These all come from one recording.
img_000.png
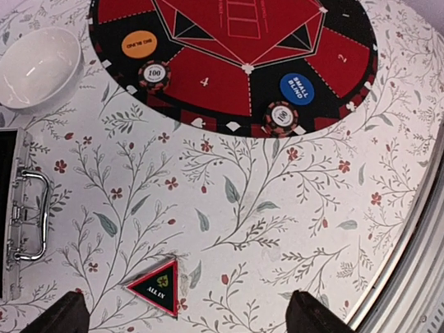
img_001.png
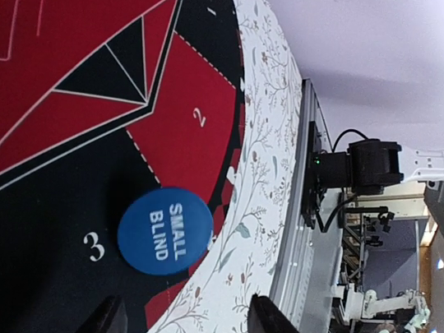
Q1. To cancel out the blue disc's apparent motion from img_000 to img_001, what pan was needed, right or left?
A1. Left.

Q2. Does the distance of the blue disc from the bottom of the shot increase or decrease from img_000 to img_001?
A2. Decrease.

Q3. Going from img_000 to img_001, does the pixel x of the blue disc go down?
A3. Yes.

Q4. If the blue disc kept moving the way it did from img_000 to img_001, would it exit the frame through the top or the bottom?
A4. The bottom.

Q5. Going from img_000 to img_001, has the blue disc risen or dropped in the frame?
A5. Dropped.

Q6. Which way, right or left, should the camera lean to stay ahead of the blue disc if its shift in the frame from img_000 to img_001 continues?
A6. Left.

